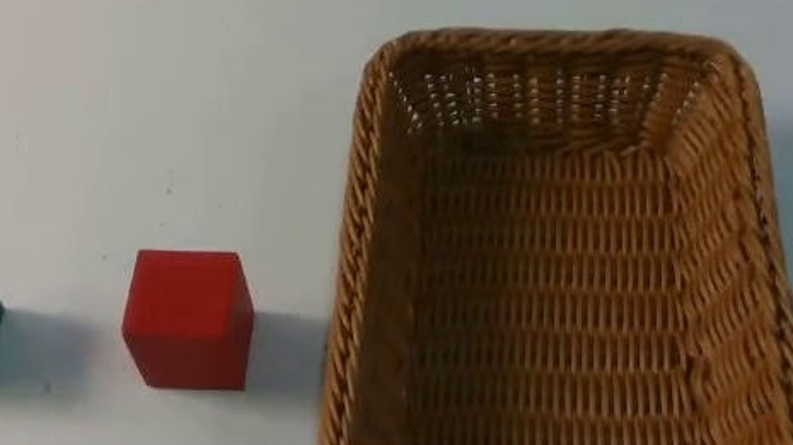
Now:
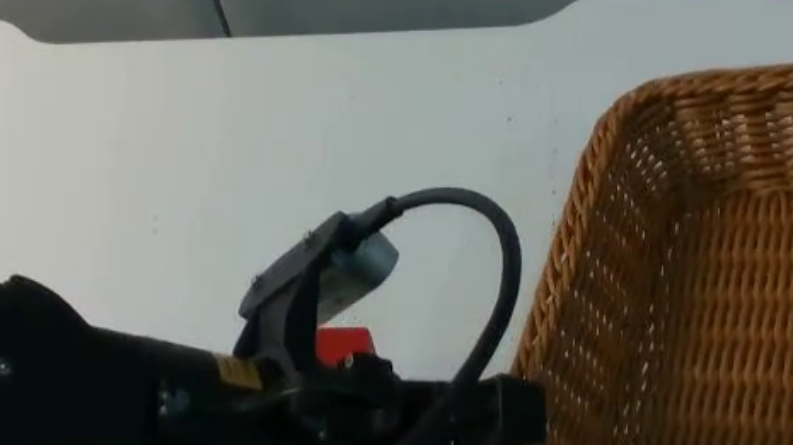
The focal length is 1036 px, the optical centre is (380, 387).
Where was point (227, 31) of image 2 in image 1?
out of view
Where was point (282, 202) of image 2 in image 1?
[153, 127]
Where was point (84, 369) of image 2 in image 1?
moved
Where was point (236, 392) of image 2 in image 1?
moved
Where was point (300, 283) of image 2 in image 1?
moved
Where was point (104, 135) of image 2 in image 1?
out of view
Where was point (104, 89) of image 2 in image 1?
out of view
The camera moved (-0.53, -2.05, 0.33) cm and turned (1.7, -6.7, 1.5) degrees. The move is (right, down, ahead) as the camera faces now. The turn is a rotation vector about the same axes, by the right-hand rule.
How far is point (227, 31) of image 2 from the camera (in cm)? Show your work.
In image 1: out of view, so can't triangulate
Depth ≈ 79.6 cm
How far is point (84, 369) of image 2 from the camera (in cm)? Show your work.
In image 1: it moved, so can't triangulate
Depth ≈ 31.1 cm
